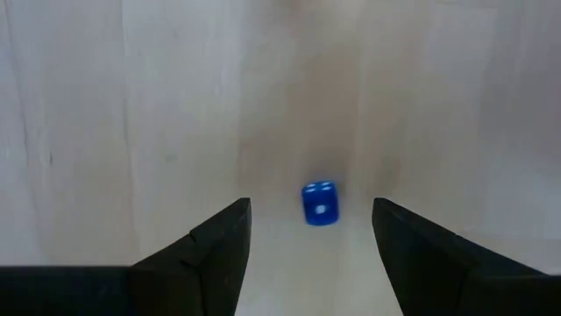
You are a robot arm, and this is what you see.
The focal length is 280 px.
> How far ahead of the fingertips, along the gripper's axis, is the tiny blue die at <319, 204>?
Looks like 1.0cm.
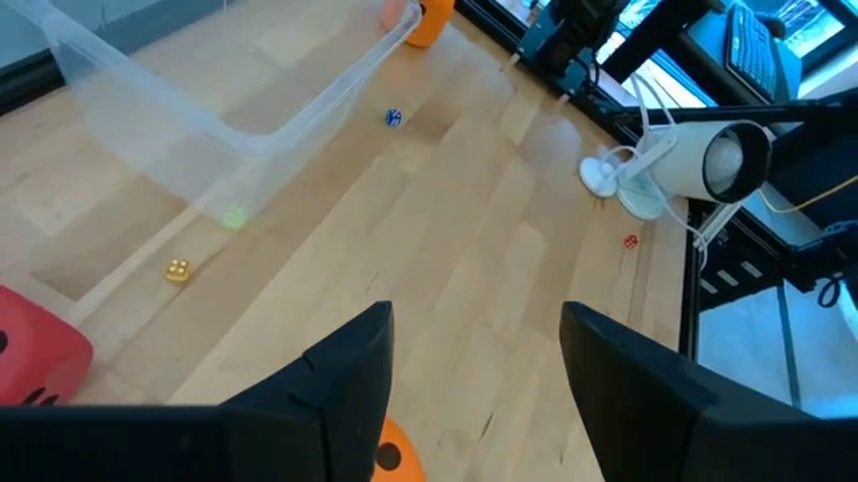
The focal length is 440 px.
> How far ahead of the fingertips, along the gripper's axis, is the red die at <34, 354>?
Looks like 9.5cm.
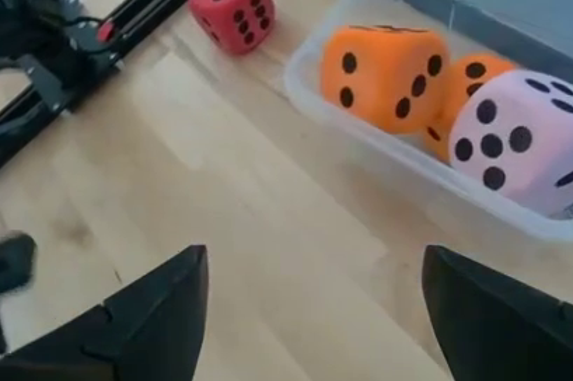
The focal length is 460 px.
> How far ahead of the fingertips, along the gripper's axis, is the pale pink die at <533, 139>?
Looks like 18.5cm.
